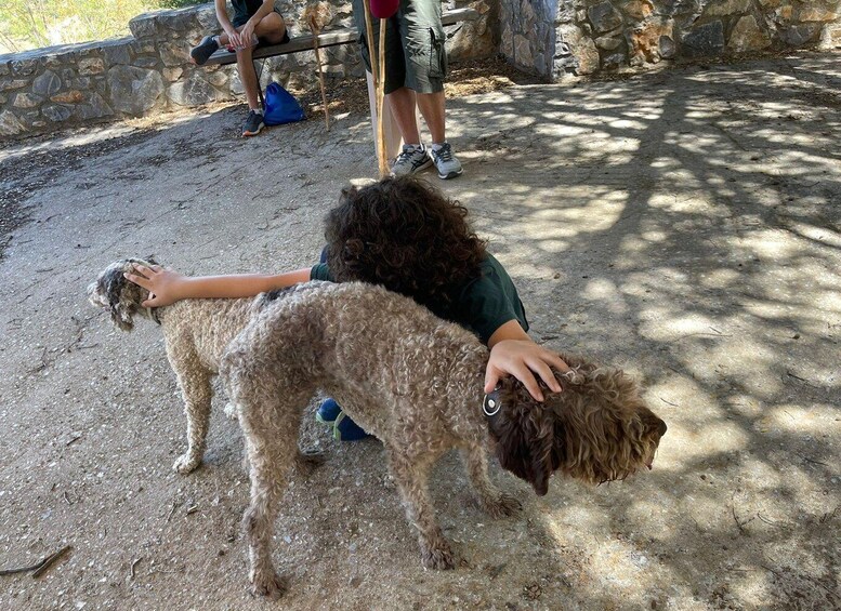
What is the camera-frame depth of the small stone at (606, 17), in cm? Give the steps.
Edges: (587, 17), (621, 17)
Actual span across the line of sight ≈ 34.4 cm
Span in the image = 621 − 587 = 34 px
Focal length ≈ 580 px
Distance from the camera = focal length × actual span / span in the image = 580 × 34.4 / 34 = 586.8 cm
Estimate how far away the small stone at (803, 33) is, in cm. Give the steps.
Edges: (784, 36), (821, 32)
Actual span across the line of sight ≈ 38.5 cm
Span in the image = √((821 − 784)² + (36 − 32)²) = 37 px
Distance from the camera = focal length × actual span / span in the image = 580 × 38.5 / 37 = 603.5 cm
